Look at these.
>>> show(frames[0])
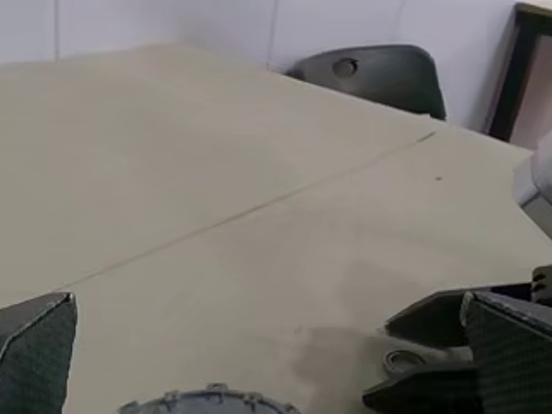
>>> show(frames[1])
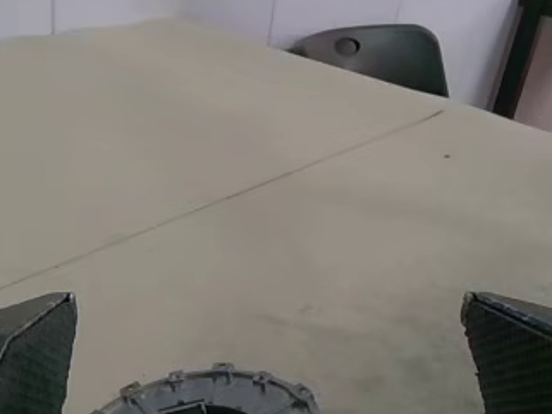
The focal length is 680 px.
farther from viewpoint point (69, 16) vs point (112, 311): point (69, 16)
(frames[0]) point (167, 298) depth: 12 inches
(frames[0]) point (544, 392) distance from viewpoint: 3 inches
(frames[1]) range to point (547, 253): 14 inches
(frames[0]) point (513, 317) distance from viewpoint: 4 inches
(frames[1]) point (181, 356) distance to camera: 9 inches
